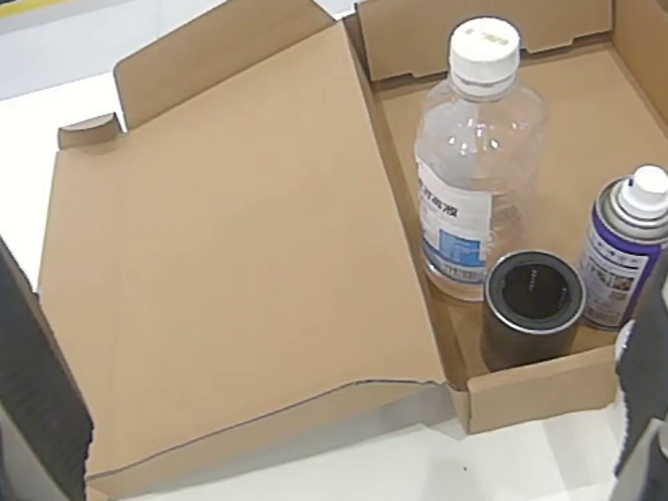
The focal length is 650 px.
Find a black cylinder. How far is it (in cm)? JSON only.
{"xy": [531, 286], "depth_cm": 34.2}
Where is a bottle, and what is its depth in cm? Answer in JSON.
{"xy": [482, 128], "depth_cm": 30.0}
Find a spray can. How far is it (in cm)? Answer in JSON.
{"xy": [639, 212], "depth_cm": 30.9}
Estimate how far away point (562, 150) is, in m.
0.468
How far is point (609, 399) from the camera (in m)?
0.355
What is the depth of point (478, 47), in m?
0.278
